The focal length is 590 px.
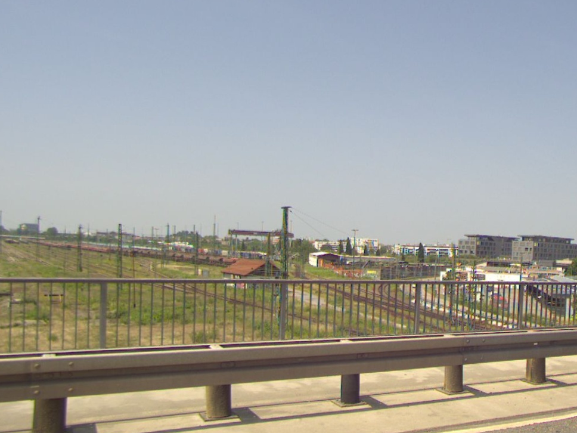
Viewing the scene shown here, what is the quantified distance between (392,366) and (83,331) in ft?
206

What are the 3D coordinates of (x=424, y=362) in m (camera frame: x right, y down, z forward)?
(1.40, 1.44, 5.83)

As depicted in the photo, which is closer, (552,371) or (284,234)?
(552,371)

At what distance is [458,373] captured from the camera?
6758mm

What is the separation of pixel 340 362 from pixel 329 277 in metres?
3.32

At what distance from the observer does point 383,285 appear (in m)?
9.15

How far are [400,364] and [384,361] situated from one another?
0.19 meters

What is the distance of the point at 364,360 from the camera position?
5.57m

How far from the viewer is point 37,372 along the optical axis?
145 ft

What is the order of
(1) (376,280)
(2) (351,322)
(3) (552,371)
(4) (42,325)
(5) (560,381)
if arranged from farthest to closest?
(2) (351,322)
(4) (42,325)
(1) (376,280)
(3) (552,371)
(5) (560,381)

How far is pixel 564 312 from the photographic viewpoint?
10824mm

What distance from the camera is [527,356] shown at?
6.84 metres

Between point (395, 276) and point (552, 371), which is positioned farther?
point (395, 276)

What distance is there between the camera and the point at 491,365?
24.4 feet

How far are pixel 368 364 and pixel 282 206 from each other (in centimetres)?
6296

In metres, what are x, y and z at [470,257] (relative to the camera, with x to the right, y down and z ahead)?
(18.98, 4.06, 58.90)

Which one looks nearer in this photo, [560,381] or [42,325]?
[560,381]

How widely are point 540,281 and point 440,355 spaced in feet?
18.5

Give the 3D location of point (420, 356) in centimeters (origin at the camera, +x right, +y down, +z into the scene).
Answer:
(135, 136, 577)

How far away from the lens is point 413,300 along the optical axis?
929 cm

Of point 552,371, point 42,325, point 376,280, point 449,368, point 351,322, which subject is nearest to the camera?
point 449,368

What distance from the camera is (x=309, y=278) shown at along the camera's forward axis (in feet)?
28.5

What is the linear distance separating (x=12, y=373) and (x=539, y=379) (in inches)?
1701
